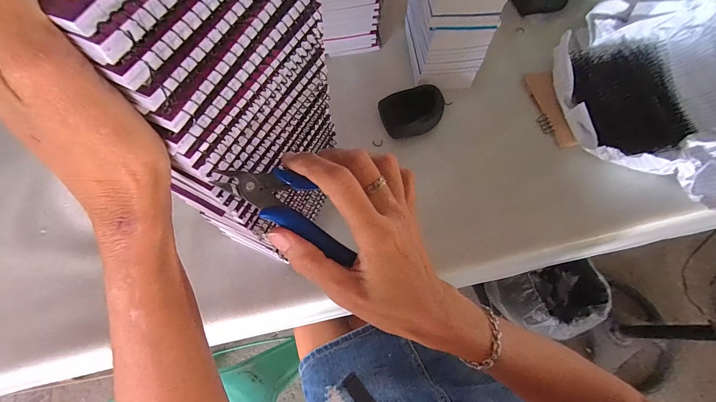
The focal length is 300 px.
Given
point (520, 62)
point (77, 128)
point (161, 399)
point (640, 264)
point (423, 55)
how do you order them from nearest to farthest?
point (77, 128), point (161, 399), point (423, 55), point (520, 62), point (640, 264)

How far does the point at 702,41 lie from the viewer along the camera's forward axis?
0.397 metres

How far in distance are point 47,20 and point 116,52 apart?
2.0 cm

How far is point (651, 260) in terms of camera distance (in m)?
1.069

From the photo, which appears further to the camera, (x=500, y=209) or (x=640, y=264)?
(x=640, y=264)

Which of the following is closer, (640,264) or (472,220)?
(472,220)

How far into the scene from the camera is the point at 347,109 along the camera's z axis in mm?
432

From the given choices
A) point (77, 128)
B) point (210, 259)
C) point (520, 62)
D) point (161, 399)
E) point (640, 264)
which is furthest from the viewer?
point (640, 264)

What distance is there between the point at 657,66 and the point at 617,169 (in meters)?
0.170

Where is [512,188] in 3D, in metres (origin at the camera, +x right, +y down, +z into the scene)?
(0.191, -0.016, 0.375)

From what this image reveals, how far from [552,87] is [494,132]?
0.107 metres

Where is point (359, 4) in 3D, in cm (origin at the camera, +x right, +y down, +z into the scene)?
(0.2, -26.9, 41.3)

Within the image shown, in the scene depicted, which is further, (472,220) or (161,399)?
(472,220)

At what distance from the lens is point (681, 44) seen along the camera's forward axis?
414 millimetres

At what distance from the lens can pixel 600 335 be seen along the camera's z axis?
36.94 inches

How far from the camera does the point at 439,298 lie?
0.220 meters

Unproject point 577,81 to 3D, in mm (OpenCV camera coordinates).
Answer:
(290, -159, 399)

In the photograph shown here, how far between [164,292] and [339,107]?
33.5 cm

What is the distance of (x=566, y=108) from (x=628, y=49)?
147mm

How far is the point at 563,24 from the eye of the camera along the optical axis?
0.464 m

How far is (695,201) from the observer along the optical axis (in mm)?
337

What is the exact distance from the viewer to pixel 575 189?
14.79 inches

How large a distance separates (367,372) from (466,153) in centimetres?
35.9
